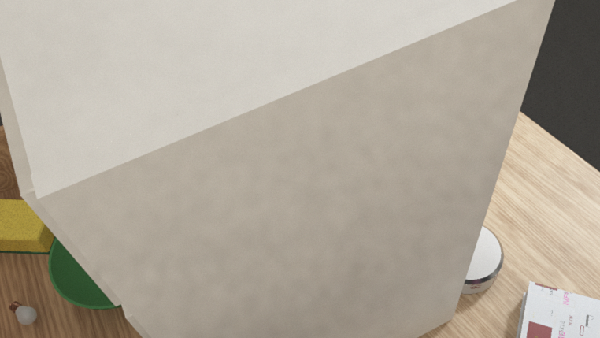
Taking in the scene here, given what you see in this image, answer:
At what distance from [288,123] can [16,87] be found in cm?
13.5

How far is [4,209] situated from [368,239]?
0.54 metres

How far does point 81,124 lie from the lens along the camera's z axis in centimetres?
27.6

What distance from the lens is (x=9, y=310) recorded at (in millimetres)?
712

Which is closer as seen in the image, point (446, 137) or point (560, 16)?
point (446, 137)

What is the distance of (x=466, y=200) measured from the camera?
17.78 inches

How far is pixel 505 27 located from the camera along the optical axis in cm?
31.3

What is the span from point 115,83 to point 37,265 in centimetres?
54.0

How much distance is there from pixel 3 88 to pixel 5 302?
49.0cm

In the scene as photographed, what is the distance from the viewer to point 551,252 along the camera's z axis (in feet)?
2.33

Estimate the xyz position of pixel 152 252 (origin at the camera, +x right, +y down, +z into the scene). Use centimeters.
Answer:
(-7.9, 4.5, 31.6)

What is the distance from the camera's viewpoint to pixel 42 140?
272 mm

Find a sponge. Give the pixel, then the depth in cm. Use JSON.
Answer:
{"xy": [12, 228], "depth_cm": 73.4}

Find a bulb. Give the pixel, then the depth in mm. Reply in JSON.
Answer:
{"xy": [24, 313], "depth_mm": 686}

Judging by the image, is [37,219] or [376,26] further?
[37,219]

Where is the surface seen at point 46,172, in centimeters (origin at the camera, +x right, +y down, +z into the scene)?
(-11.1, 0.2, 26.0)

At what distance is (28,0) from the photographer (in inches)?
13.20

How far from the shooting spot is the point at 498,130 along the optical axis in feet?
1.29

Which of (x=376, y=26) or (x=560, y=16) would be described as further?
(x=560, y=16)
